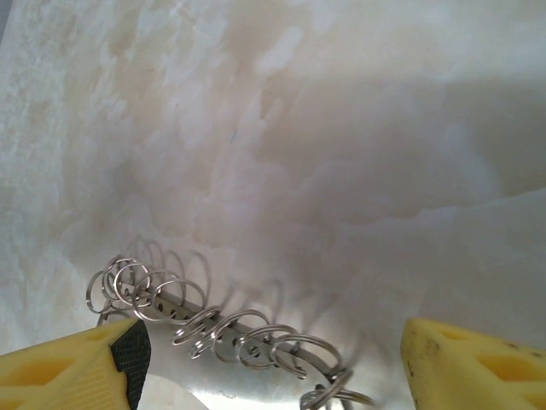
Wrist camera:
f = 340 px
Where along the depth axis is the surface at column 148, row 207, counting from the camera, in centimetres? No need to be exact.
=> Approx. 19 centimetres.
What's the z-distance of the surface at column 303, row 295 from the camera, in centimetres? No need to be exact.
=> Approx. 12 centimetres.
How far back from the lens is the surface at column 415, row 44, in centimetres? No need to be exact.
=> Approx. 11 centimetres.
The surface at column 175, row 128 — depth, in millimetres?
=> Approx. 183 millimetres.
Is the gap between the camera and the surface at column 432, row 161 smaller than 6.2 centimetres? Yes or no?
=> No.
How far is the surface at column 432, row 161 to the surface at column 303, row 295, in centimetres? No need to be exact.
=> Approx. 6 centimetres.
